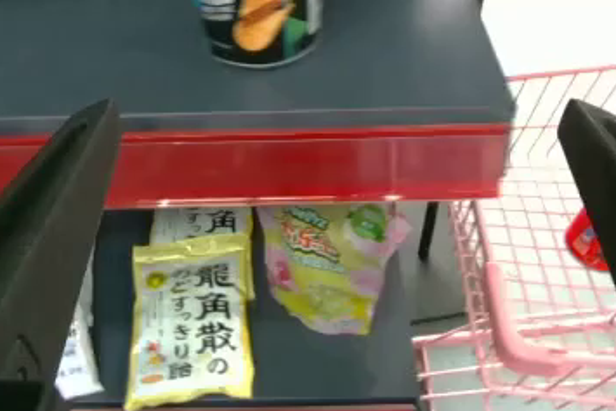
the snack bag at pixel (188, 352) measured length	0.160 m
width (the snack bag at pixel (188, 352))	0.110 m
